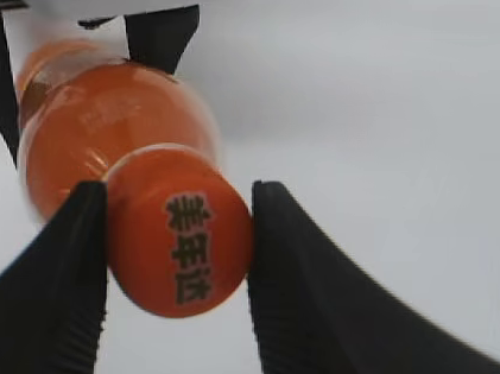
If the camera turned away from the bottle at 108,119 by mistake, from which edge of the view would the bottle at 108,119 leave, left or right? Left
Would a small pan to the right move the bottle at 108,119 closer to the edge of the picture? Yes
